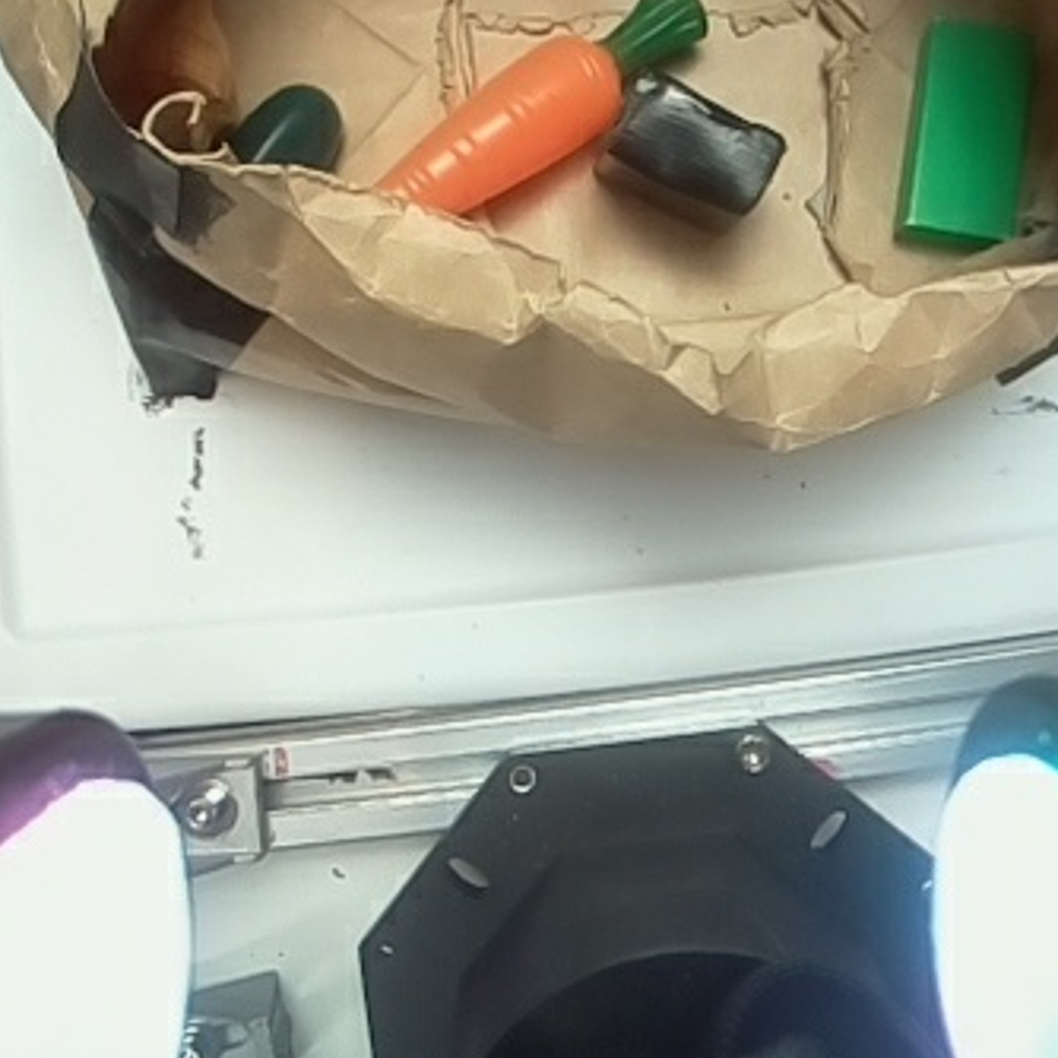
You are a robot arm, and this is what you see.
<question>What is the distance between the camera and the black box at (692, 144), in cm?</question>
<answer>I'd say 25 cm.</answer>
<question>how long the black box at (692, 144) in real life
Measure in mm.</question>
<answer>39 mm or so.</answer>
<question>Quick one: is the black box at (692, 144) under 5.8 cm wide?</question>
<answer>yes</answer>
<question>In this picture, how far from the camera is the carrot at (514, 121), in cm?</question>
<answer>That's 28 cm.</answer>
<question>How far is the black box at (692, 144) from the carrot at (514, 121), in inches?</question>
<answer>Best guess: 2 in.</answer>
